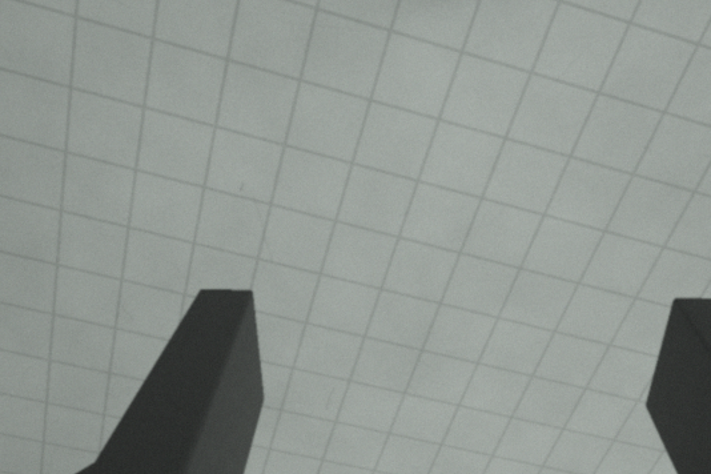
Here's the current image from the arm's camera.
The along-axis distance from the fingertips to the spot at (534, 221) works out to four inches.
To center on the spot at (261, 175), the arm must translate left.
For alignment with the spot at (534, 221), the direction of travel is right.
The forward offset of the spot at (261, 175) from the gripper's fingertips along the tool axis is four inches.
